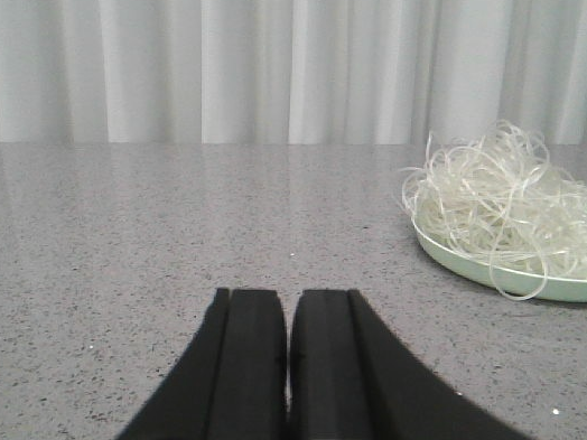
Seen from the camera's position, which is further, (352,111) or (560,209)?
(352,111)

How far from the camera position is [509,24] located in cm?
75.2

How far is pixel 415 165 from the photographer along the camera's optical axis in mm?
689

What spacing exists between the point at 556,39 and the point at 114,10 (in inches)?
24.23

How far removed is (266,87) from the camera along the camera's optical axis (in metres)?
0.786

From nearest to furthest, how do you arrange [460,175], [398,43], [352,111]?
[460,175]
[398,43]
[352,111]

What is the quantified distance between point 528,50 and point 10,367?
0.776m

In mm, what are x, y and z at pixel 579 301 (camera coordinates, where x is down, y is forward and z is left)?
(51, 353, -181)

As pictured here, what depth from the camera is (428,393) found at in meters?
0.077

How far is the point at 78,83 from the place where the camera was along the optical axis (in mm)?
769

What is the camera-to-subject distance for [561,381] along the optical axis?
280 mm

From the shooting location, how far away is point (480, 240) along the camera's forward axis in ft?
1.204

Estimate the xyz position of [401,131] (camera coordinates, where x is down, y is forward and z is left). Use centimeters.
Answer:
(-13.0, 80.6, -15.9)

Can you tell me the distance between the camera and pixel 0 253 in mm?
418

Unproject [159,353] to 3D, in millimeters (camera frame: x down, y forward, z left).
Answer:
(71, 298, 72)

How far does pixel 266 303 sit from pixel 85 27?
740 millimetres

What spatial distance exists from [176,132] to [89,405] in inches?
23.31

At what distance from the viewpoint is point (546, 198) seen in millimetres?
358

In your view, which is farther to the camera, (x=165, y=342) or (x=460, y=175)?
(x=460, y=175)

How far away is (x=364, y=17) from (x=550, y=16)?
0.265 m

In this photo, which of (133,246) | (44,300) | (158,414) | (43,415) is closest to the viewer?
(158,414)

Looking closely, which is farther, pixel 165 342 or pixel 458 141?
pixel 458 141

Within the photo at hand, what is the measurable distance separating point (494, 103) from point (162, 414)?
800 mm
